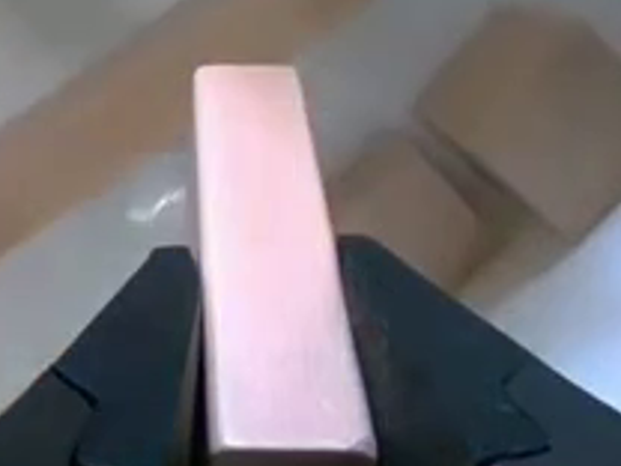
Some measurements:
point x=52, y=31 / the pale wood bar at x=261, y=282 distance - 112 millimetres
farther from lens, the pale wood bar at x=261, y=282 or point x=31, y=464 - the pale wood bar at x=261, y=282
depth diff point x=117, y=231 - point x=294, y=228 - 105 millimetres
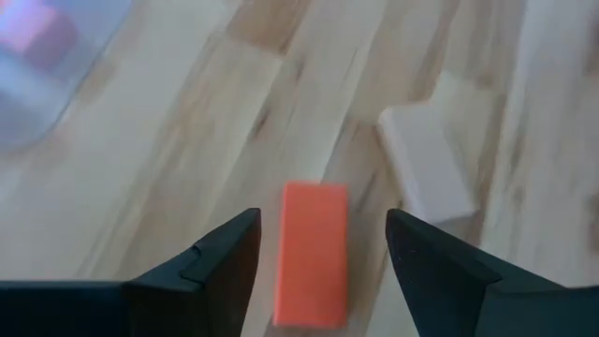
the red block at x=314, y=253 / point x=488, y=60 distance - 158 millimetres
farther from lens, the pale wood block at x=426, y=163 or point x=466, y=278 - the pale wood block at x=426, y=163
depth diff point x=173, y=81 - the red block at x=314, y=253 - 30 millimetres
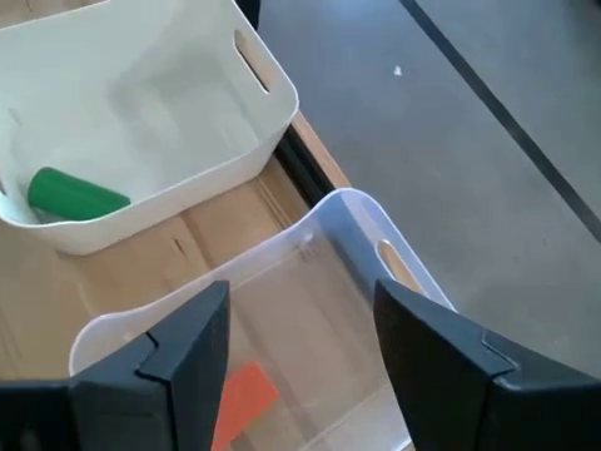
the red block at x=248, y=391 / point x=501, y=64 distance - 1884 millimetres
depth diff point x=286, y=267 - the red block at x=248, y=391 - 55 millimetres
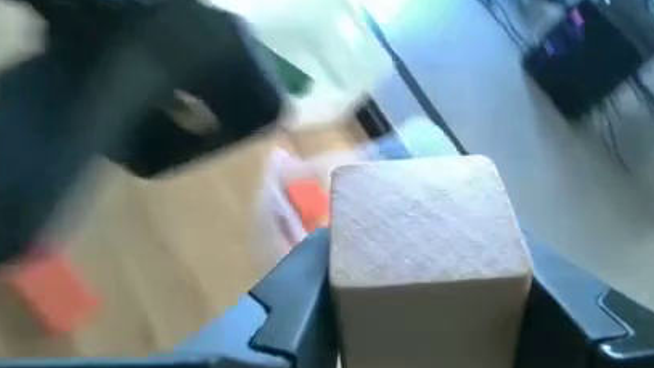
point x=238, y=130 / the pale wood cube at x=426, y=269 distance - 79 millimetres
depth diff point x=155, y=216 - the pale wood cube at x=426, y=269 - 327 millimetres
